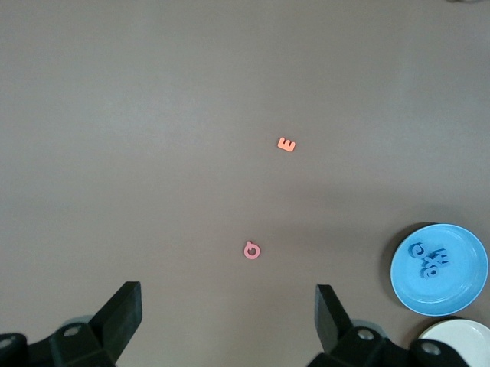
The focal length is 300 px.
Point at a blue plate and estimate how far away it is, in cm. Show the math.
Position in the image: (439, 264)
Edge pixels: (439, 224), (439, 315)
Apparent span = 315 - 224 = 91 px
True span ≈ 19.6 cm
Distance from the camera = focal length × true span / apparent span = 300 × 19.6 / 91 = 64.6 cm
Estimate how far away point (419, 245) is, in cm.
60.9
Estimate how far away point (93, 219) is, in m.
0.623
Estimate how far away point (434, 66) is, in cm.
57.8
